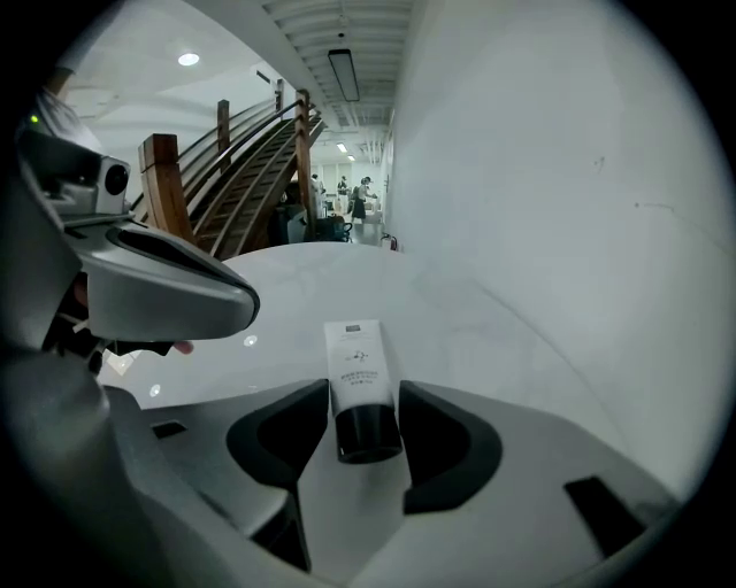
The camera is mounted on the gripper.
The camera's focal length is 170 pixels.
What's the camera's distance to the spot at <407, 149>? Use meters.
The camera is 1.001 meters from the spot at <407, 149>.
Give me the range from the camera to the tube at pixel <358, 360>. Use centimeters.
The tube at pixel <358, 360> sits about 11.0 centimeters away.
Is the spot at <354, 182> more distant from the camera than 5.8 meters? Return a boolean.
false
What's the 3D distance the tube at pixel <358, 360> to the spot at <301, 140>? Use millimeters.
They're about 2445 millimeters apart.
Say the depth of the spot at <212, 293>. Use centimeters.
It's roughly 6.0 centimeters from the lens.
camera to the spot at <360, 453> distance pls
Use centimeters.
Approximately 6.7 centimeters.
